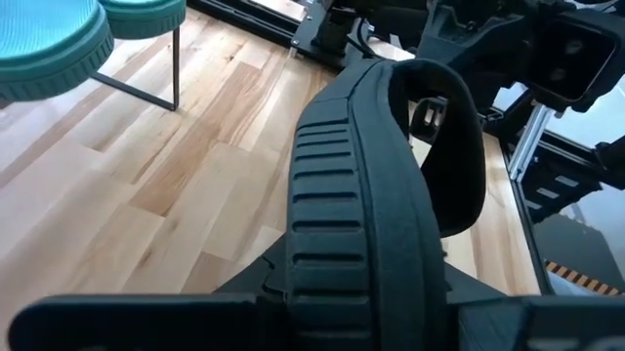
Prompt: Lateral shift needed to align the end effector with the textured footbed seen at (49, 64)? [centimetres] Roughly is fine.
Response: About 14 centimetres to the left, I think.

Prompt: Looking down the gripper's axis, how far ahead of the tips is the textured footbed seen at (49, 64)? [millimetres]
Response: About 64 millimetres.

